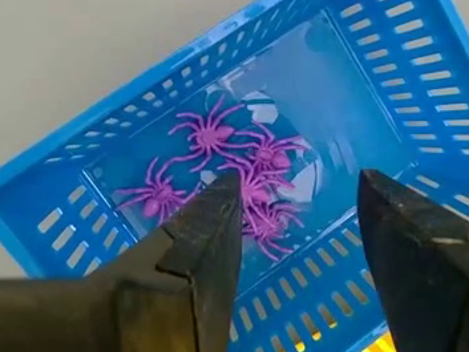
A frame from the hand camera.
Hit the blue tray near (346,59) from its right side, as seen in the image: would it move toward the picture's middle?
a. yes
b. no
a. yes

If the image centre were the origin and the x-axis pointed right, would the blue tray near (346,59)'s x value be positive or negative?
a. positive
b. negative
a. positive

